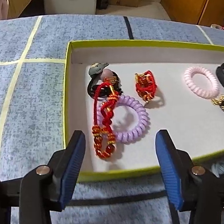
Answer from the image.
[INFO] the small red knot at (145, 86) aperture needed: 2.3 cm
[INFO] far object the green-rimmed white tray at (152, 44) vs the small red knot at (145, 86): the green-rimmed white tray
